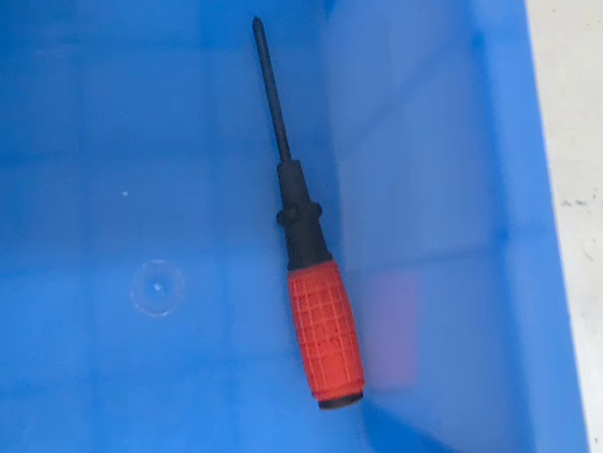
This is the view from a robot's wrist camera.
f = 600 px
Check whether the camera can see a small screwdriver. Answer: Yes
